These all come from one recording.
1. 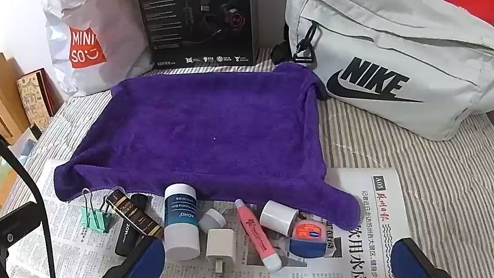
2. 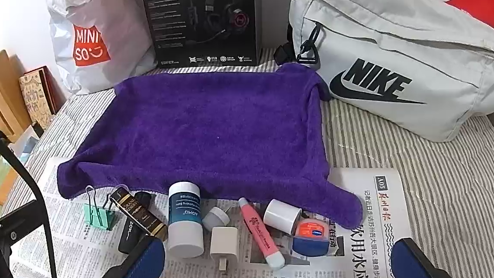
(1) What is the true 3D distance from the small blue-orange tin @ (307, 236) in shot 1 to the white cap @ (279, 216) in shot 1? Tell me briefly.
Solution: They're about 33 millimeters apart.
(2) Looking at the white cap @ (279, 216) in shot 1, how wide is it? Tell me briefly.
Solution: The white cap @ (279, 216) in shot 1: about 32 millimeters.
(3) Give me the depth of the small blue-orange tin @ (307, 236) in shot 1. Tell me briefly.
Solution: Somewhere near 246 millimeters.
